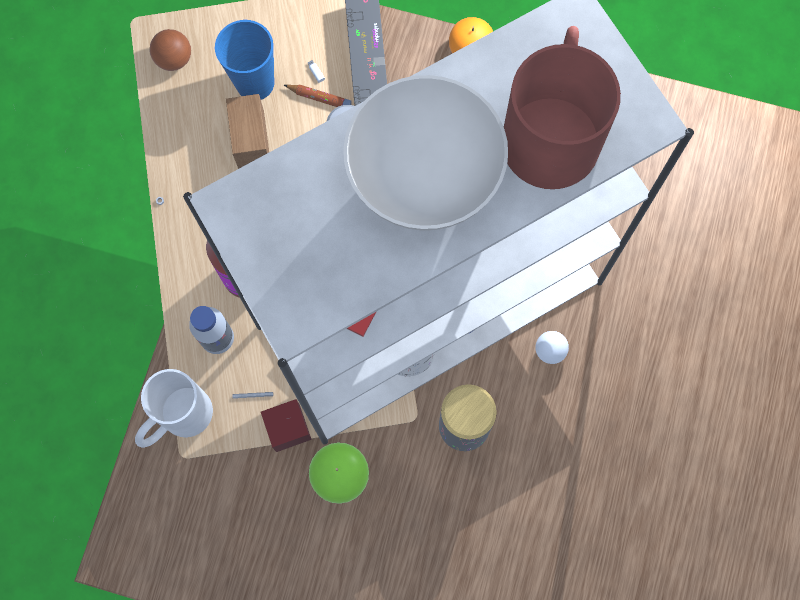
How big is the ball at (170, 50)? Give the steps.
Actual size ≈ 5.5 cm
Edge pixels: (170, 29), (170, 70)
Size in the image = 70 − 29 = 41 px
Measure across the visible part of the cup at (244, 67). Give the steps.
Actual size ≈ 10.1 cm
Edge pixels: (244, 20), (244, 95)
Size in the image = 95 − 20 = 75 px
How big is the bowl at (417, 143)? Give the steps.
Actual size ≈ 13.7 cm
Edge pixels: (369, 96), (481, 207)
Size in the image = √((481 − 369)² + (207 − 96)²) = 158 px
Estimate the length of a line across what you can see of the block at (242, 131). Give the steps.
Actual size ≈ 4.8 cm
Edge pixels: (230, 133), (265, 129)
Size in the image = √((265 − 230)² + (133 − 129)²) = 35 px
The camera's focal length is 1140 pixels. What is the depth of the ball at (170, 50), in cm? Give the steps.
Distance = focal length × actual size / size in the image = 1140 × 5.5 / 41 = 152.9 cm
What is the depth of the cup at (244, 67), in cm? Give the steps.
Distance = focal length × actual size / size in the image = 1140 × 10.1 / 75 = 153.5 cm
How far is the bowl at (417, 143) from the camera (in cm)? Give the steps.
Distance = focal length × actual size / size in the image = 1140 × 13.7 / 158 = 98.8 cm
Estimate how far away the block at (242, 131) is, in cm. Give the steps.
Distance = focal length × actual size / size in the image = 1140 × 4.8 / 35 = 156.3 cm
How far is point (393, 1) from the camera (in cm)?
246.5
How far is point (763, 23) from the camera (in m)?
2.444
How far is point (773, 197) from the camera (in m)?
1.549
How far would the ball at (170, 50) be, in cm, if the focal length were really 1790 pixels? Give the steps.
Distance = focal length × actual size / size in the image = 1790 × 5.5 / 41 = 240.1 cm
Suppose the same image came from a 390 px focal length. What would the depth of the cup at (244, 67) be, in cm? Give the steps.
Distance = focal length × actual size / size in the image = 390 × 10.1 / 75 = 52.5 cm
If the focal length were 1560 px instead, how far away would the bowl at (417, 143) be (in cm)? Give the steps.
Distance = focal length × actual size / size in the image = 1560 × 13.7 / 158 = 135.3 cm
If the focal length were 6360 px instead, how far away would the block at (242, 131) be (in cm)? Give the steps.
Distance = focal length × actual size / size in the image = 6360 × 4.8 / 35 = 872.2 cm
